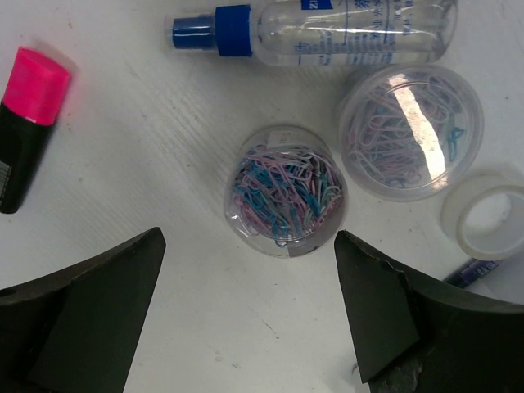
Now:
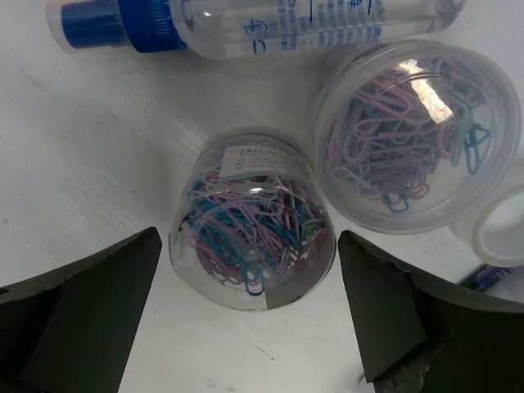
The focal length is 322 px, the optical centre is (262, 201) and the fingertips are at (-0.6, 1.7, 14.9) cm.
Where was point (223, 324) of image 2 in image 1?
[239, 296]
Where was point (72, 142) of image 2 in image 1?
[148, 120]
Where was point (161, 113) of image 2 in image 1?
[221, 105]
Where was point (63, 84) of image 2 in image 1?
[153, 75]
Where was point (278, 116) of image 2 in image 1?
[310, 116]
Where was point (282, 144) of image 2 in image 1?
[312, 135]
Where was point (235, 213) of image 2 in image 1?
[275, 177]
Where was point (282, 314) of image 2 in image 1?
[291, 291]
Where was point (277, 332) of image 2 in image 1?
[285, 310]
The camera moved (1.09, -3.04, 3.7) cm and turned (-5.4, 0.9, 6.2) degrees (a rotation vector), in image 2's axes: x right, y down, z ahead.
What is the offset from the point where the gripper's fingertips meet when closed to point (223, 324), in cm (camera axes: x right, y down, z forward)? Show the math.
In image 1: (239, 296)
Lens distortion: small
With the camera's turn undone = (239, 296) rotated by (5.4, -0.9, -6.2) degrees = (243, 266)
Shift in y = 266 − 324 = -58 px
Pixels from centre = 266 − 201 = 65 px
Depth = (focal length × move down − pixels from centre × move ahead) ÷ shift = (322 × (-3.04) − 65 × 3.7) ÷ (-58) = (-978.88 − 240.5) ÷ (-58) = -1219.38 ÷ (-58) = 21.0 cm
Right of the camera = (x − centre x) × depth ÷ focal length = (223 − 262) × 21.0 ÷ 322 = -2.5 cm
Down from the camera = (y − centre y) × depth ÷ focal length = (324 − 201) × 21.0 ÷ 322 = 8.0 cm
From the fingertips = (right, down, depth) − fingertips = (-2.5, 8.0, 21.0) − (-0.6, 1.7, 14.9) = (-1.9, 6.3, 6.1) cm
Between the fingers? no
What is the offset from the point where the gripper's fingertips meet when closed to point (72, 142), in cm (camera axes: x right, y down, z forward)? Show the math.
In image 1: (148, 120)
Lens distortion: small
With the camera's turn undone = (148, 120) rotated by (5.4, -0.9, -6.2) degrees = (129, 100)
Shift in x = 129 − 72 = 57 px
Pixels from centre = 129 − 262 = -133 px
Depth = (focal length × move right − pixels from centre × move ahead) ÷ shift = (322 × 1.09 − (-133) × 3.7) ÷ 57 = (350.98 − (-492.1)) ÷ 57 = 843.08 ÷ 57 = 14.8 cm
Right of the camera = (x − centre x) × depth ÷ focal length = (72 − 262) × 14.8 ÷ 322 = -8.7 cm
Down from the camera = (y − centre y) × depth ÷ focal length = (142 − 201) × 14.8 ÷ 322 = -2.7 cm
From the fingertips = (right, down, depth) − fingertips = (-8.7, -2.7, 14.8) − (-0.6, 1.7, 14.9) = (-8.1, -4.4, -0.1) cm
Between the fingers? no
